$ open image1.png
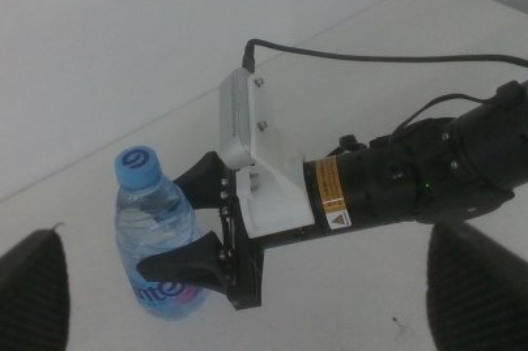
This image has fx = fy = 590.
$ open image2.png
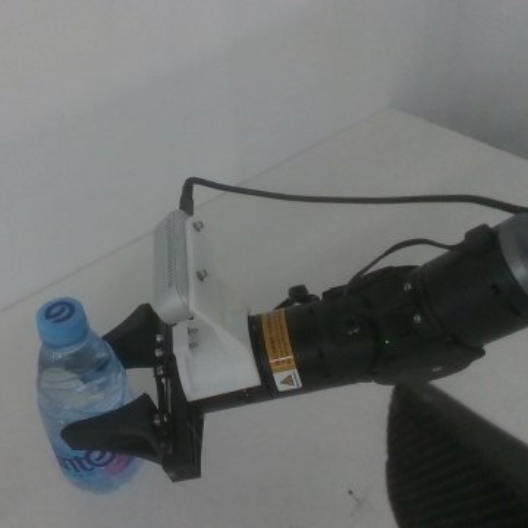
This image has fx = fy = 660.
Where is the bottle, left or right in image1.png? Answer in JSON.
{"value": "left"}
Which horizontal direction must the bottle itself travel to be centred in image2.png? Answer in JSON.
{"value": "right"}
